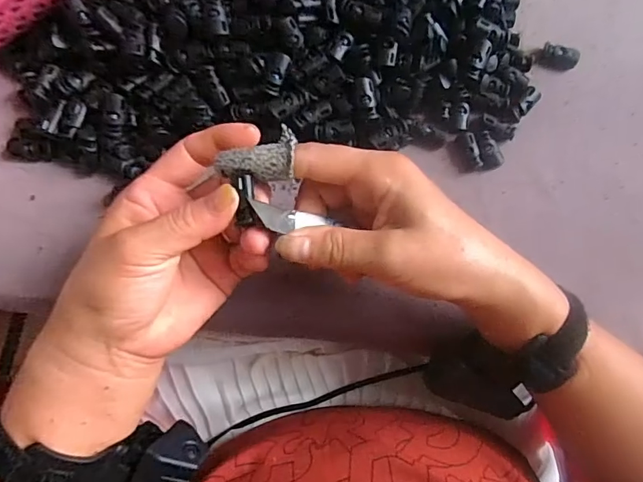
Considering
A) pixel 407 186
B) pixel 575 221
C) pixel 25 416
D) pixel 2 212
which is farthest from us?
pixel 2 212

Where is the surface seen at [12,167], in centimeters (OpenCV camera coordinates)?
(-20.4, -4.8, 36.2)

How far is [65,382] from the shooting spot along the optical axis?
0.257 m

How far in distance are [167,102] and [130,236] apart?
0.130 meters

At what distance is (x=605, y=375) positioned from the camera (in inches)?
9.56

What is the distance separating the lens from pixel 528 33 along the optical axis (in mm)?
337

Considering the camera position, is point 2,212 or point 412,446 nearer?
point 412,446

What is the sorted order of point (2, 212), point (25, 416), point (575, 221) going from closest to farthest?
point (25, 416) < point (575, 221) < point (2, 212)

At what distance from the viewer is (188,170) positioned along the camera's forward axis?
282 millimetres

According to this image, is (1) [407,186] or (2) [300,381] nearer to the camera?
(1) [407,186]

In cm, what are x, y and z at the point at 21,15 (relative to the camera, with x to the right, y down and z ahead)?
(-18.0, -13.9, 33.6)

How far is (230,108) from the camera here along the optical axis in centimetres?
33.3

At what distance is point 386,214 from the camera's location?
9.47 inches

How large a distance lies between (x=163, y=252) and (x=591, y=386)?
0.247 meters

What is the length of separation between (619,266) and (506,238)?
0.285 ft

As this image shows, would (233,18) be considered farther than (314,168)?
Yes

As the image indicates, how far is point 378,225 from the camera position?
24.4 centimetres

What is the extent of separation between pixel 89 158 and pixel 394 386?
27.2 centimetres

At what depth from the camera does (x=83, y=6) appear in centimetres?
33.6

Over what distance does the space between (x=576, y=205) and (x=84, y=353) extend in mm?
324

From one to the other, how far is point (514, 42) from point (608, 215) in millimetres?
145

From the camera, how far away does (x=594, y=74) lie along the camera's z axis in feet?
1.084

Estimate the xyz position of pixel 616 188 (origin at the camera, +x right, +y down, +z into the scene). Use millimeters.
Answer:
(222, -40, 314)
